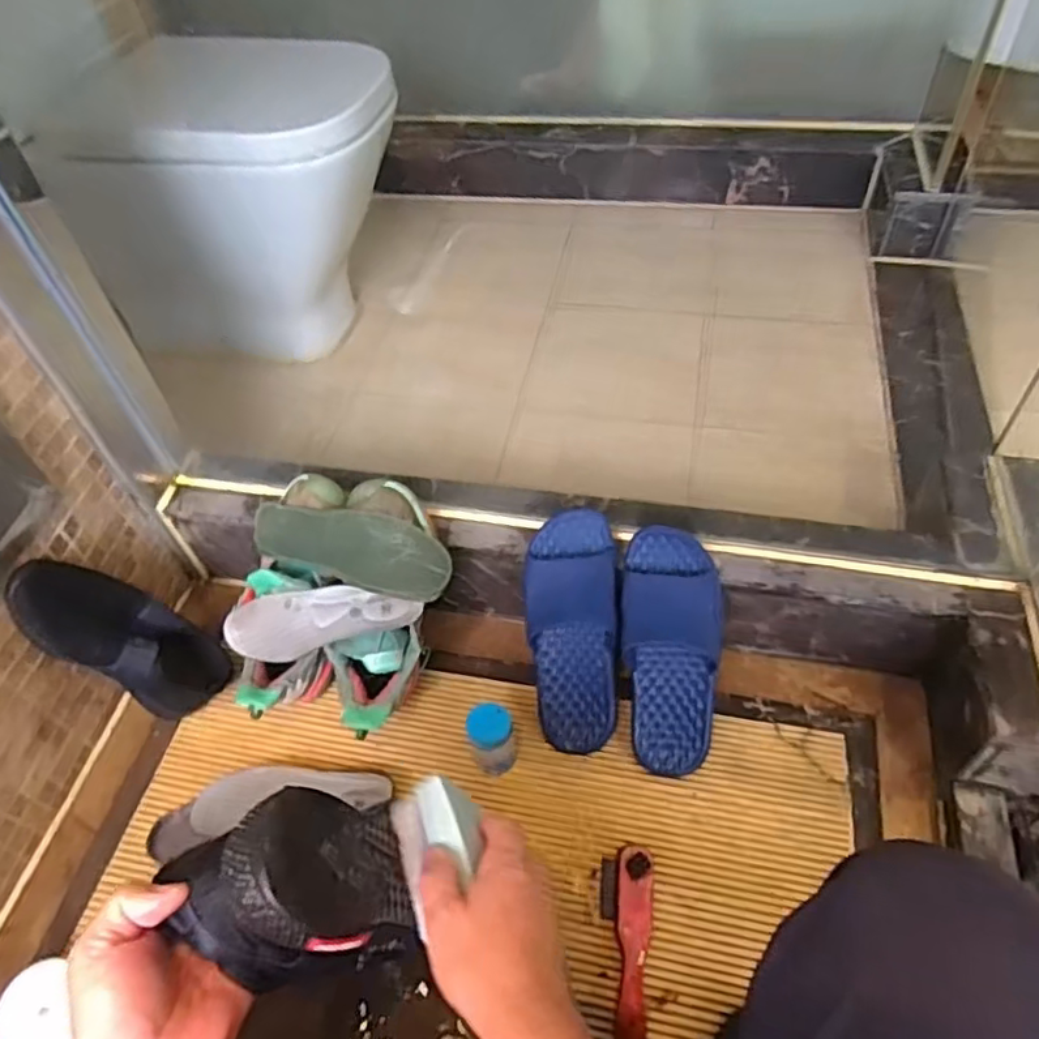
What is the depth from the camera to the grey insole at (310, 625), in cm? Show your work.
Edge pixels: (223, 636), (423, 607)
True size across the view ~ 22.8 cm
Apparent size = sqrt((423 - 223)**2 + (636 - 607)**2) = 202 px
Focal length ~ 760 px
Distance from the camera = focal length * true size / apparent size = 760 * 22.8 / 202 = 85.8 cm
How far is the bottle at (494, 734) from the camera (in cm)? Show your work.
Edge pixels: (490, 702), (490, 774)
True size across the view ~ 8.1 cm
Apparent size = 774 - 702 = 72 px
Distance from the camera = focal length * true size / apparent size = 760 * 8.1 / 72 = 85.5 cm
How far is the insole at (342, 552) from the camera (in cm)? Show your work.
Edge pixels: (255, 521), (453, 570)
True size across the view ~ 23.2 cm
Apparent size = sqrt((453 - 255)**2 + (570 - 521)**2) = 204 px
Distance from the camera = focal length * true size / apparent size = 760 * 23.2 / 204 = 86.4 cm
